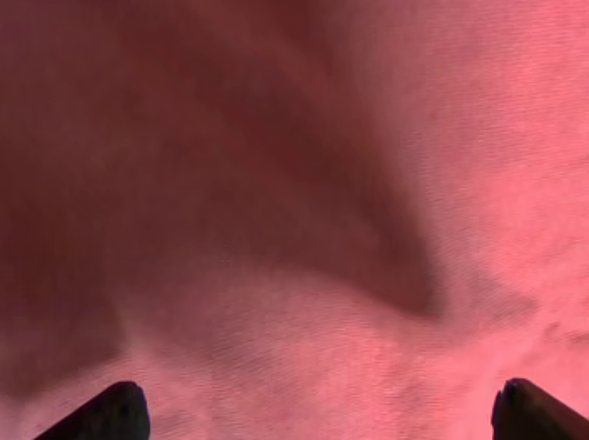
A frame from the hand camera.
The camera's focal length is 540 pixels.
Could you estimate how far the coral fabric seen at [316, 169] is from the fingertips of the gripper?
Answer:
1.8 inches
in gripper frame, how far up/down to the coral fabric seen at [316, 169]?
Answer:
up: 1.3 inches
